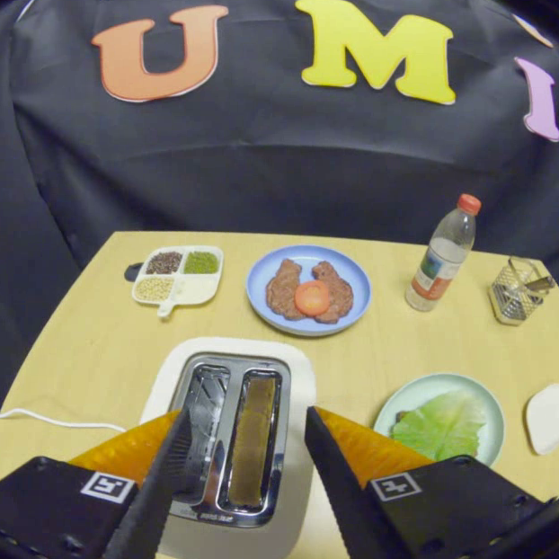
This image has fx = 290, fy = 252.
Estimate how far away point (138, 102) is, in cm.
48.8
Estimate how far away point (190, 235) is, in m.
0.637
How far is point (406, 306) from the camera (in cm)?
45.3
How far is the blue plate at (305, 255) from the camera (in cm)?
48.6
